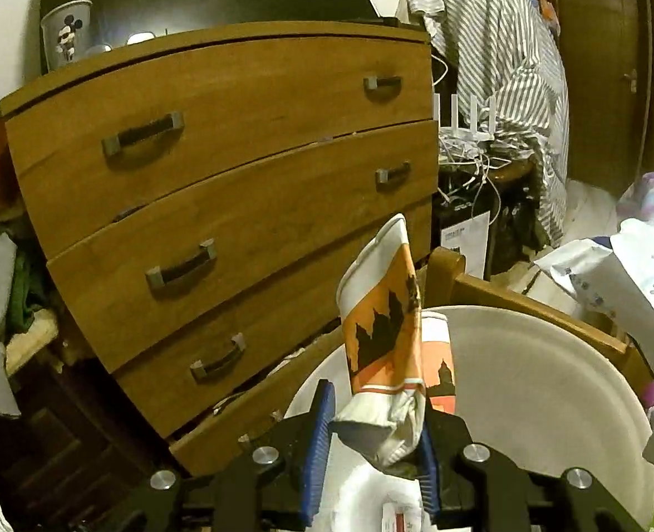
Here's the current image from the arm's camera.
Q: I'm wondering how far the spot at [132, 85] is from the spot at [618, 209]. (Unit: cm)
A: 159.8 centimetres
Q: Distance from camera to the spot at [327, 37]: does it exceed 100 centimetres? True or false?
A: False
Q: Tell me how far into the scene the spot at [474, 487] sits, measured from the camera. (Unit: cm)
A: 5.9 centimetres
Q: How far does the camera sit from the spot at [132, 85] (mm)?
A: 321 millimetres
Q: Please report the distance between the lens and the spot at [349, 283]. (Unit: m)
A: 0.132 metres
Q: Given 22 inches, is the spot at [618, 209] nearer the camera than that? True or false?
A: False
